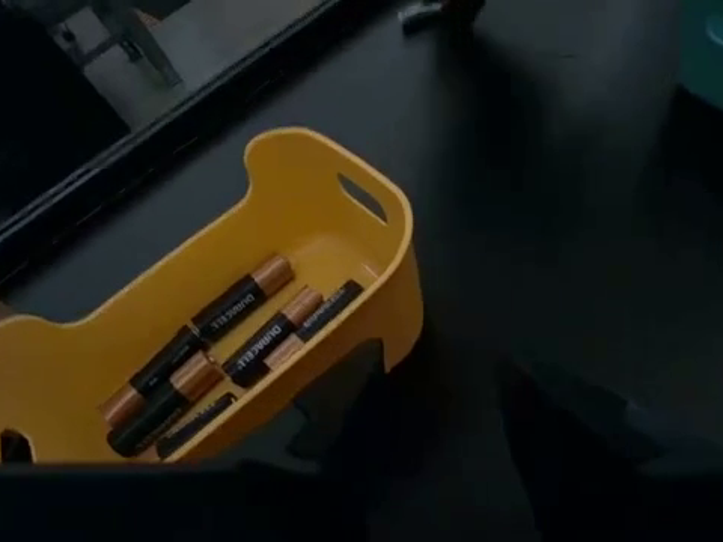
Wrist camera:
Question: Work out how far the point at (446, 256) is from the camera's viewpoint. Use mm. Digits only.
Answer: 212

Question: Could you check which is nearer to the camera, the point at (95, 41) or the smooth yellow plastic tray seen at (285, 211)?
Answer: smooth yellow plastic tray seen at (285, 211)

Question: Tell me the distance from the camera to the point at (655, 444). Use mm. Digits only.
Answer: 58

Question: What's the depth to the point at (505, 327) in mm? Digits only.
Answer: 183

Question: the point at (285, 265) vs the point at (240, 118), which is further away
Answer: point at (240, 118)

Question: what's the real distance the point at (655, 444) to the smooth yellow plastic tray seen at (285, 211)
Use mm. Digits only.
Answer: 191

Question: I want to know how far the point at (485, 48) is from the camera. Use mm. Digits only.
Answer: 299

Question: What distance separates the point at (505, 327) from the point at (446, 256) in mm? Digits only.
Answer: 44

